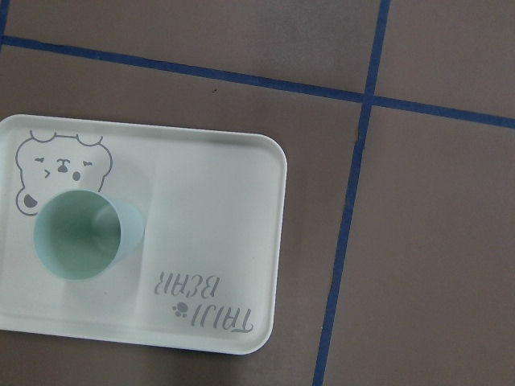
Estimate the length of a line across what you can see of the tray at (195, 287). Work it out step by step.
Actual size ~ 22.3 cm
Opposite edges: (126, 341), (145, 125)
Size in the image = sqrt((145 - 126)**2 + (341 - 125)**2) = 217 px
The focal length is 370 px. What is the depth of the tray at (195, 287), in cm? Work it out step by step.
Distance from the camera = focal length * actual size / size in the image = 370 * 22.3 / 217 = 38.0 cm
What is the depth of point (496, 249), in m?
0.379
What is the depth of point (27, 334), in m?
0.386
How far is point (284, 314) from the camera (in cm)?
38.1
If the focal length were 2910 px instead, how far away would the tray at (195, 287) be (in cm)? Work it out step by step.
Distance from the camera = focal length * actual size / size in the image = 2910 * 22.3 / 217 = 299.0 cm
